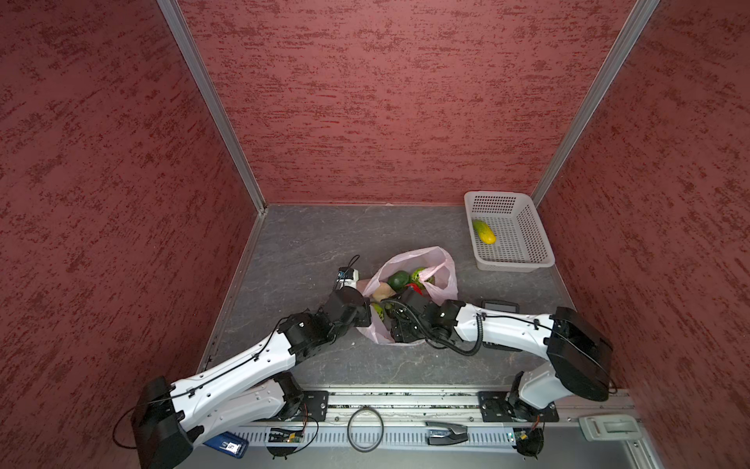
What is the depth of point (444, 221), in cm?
119.2
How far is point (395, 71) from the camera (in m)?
0.84
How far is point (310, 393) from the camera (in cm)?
76.9
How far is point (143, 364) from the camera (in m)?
0.66
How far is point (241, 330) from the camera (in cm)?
88.3
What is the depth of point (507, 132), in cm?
100.6
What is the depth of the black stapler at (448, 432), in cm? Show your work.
Opposite edges: (429, 432), (468, 432)
Actual size ≈ 9.6 cm
Size in the image = 468 - 429 = 39 px
Focal length ≈ 280 px
Depth = focal length * actual size / size in the image = 280 * 9.6 / 39 = 68.9 cm
